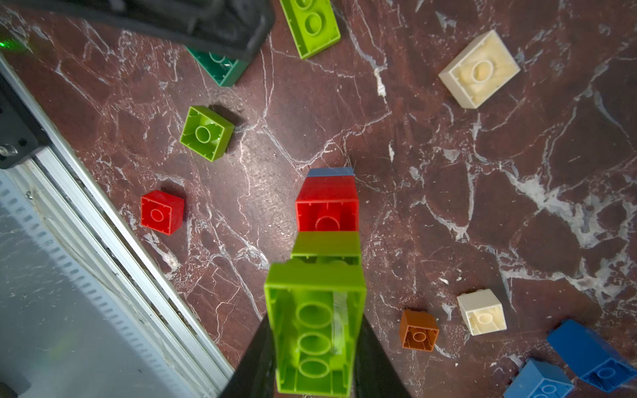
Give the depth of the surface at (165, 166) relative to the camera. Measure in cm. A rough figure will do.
approx. 23 cm
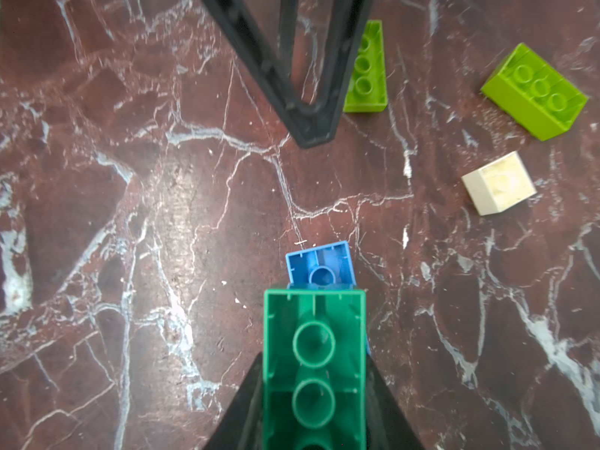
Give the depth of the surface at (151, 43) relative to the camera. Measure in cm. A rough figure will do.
approx. 20 cm
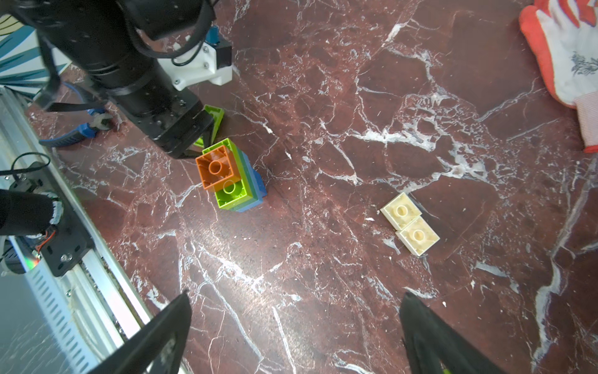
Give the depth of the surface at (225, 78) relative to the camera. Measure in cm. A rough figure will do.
approx. 29 cm
